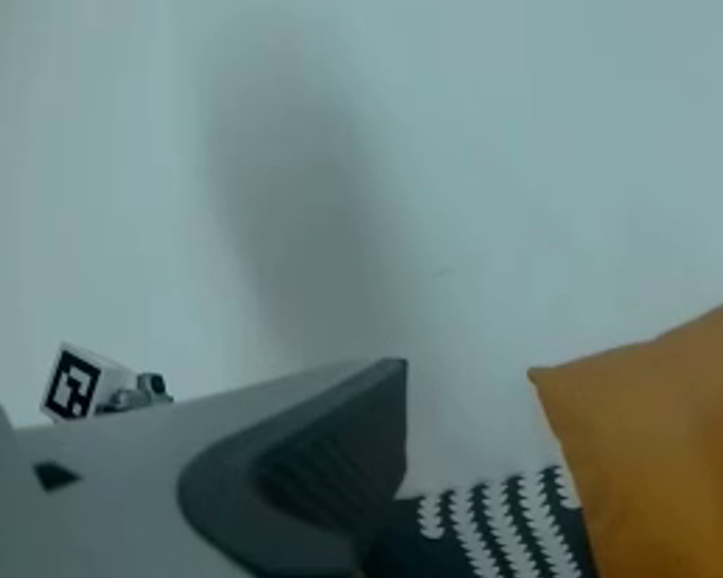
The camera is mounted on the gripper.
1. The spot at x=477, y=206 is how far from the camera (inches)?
20.9
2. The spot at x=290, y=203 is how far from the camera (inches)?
26.4
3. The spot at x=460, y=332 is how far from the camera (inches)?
24.4
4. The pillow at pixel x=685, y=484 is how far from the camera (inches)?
15.5
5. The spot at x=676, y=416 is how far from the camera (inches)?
16.2
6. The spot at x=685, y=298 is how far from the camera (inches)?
17.5
